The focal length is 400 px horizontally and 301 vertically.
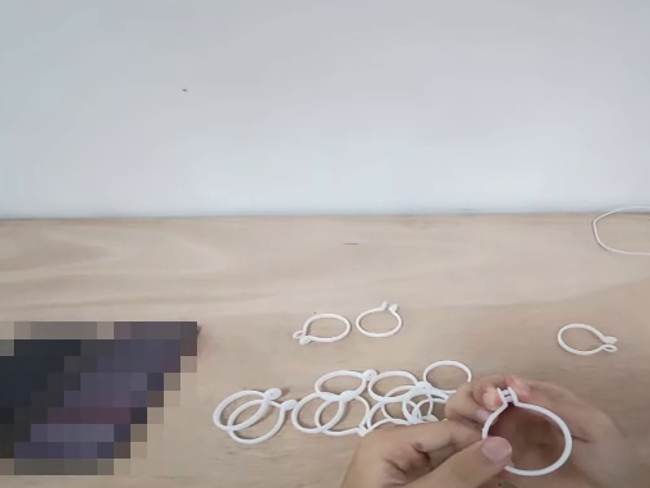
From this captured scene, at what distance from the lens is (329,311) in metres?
0.43

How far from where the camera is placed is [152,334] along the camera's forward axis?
406 millimetres

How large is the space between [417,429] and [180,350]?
11.83 inches

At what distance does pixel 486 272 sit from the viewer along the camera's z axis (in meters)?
0.45

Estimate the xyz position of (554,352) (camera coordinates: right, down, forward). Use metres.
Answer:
(0.217, 0.136, 0.325)

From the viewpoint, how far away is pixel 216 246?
1.923 feet

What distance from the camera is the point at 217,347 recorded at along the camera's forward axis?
0.42m

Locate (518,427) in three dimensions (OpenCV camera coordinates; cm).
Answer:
(11.7, 14.9, 20.7)

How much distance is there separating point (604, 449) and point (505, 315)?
22.9 cm

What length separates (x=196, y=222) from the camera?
65.9cm

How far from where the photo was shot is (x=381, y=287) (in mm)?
454

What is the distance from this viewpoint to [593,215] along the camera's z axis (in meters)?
0.53

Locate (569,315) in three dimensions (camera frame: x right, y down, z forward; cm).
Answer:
(25.7, 9.8, 36.4)

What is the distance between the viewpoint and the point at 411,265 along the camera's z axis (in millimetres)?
486
